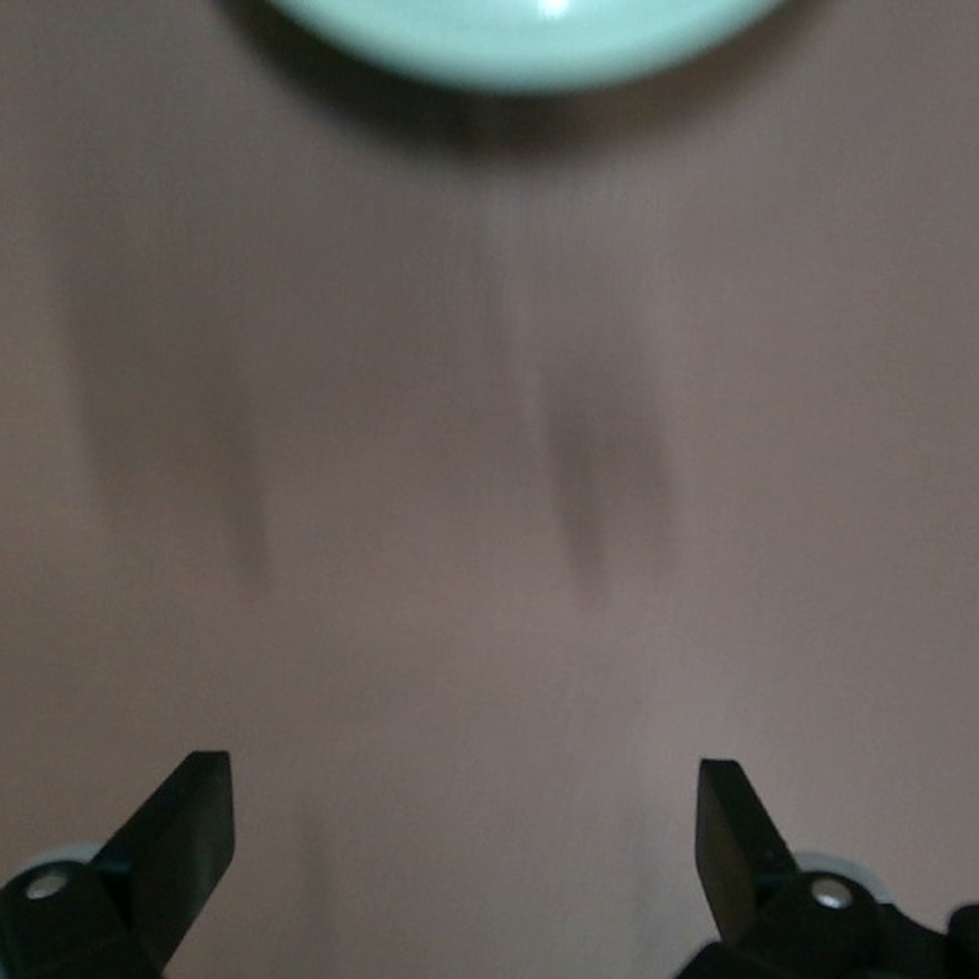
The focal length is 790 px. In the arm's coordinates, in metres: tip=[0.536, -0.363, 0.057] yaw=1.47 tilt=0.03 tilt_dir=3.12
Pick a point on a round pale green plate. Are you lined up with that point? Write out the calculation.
Round pale green plate: pixel (490, 45)
Where the gripper would land: (482, 696)
Offset right in the image ≈ 0.007 m
Offset up in the image ≈ 0.173 m
Image right, in the arm's axes = (cos(yaw), sin(yaw)) = (cos(1.47), sin(1.47)) = (0.101, 0.995)
Image up, in the arm's axes = (-sin(yaw), cos(yaw)) = (-0.995, 0.101)
Move = offset right · image right + offset up · image up = 0.007 · (0.101, 0.995) + 0.173 · (-0.995, 0.101) = (-0.171, 0.024) m
Target = tip + move = (0.536, -0.363) + (-0.171, 0.024) = (0.365, -0.339) m
Length of the move = √((-0.171)² + 0.024²) = 0.173 m
Lined up (within 0.02 m)? 0.173 ≥ 0.02, so no
